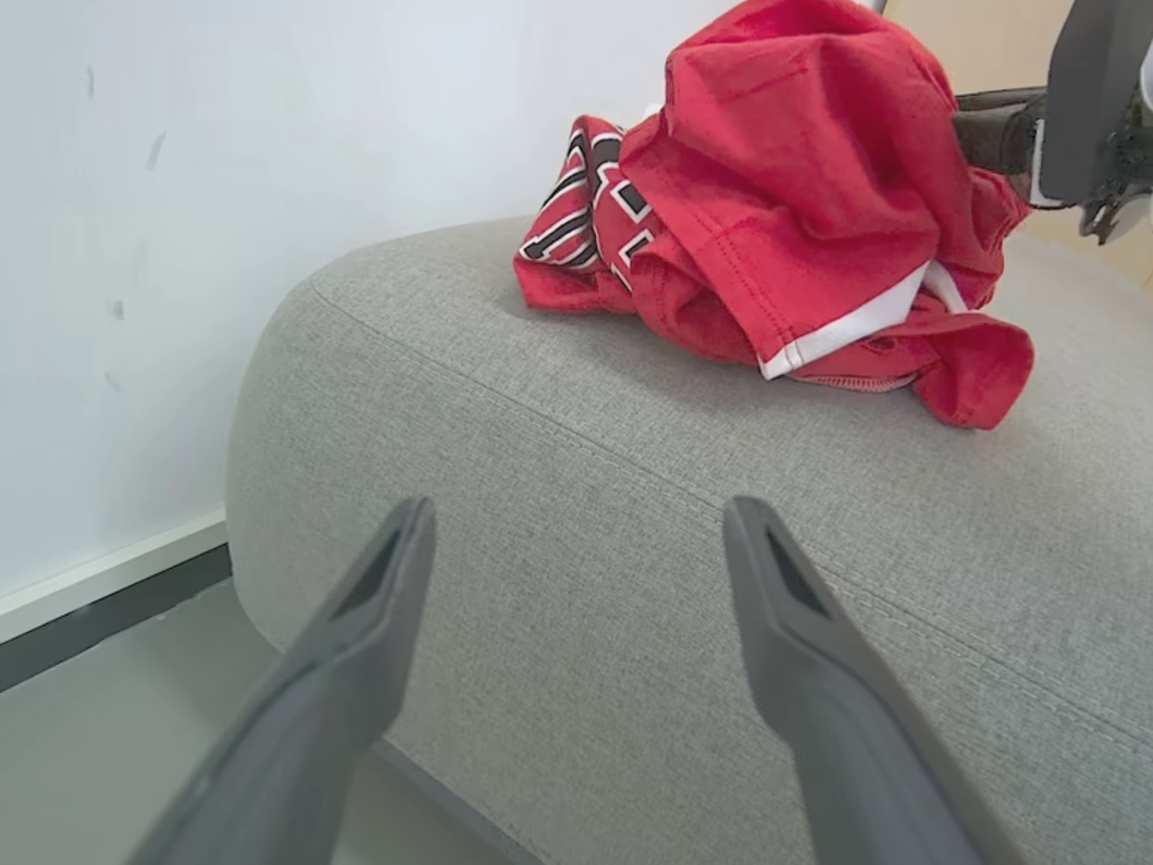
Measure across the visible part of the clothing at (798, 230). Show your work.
Physical size ~ 16.4 cm
Opposite edges: (757, 367), (865, 8)
Apparent size = sqrt((865 - 757)**2 + (367 - 8)**2) = 375 px
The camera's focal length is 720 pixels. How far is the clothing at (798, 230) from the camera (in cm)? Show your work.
Depth = focal length * physical size / apparent size = 720 * 16.4 / 375 = 31.5 cm
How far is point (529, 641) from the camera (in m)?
0.32
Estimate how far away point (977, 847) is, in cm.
6.6
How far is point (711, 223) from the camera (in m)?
0.30
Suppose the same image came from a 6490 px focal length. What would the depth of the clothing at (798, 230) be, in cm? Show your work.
Depth = focal length * physical size / apparent size = 6490 * 16.4 / 375 = 283.8 cm
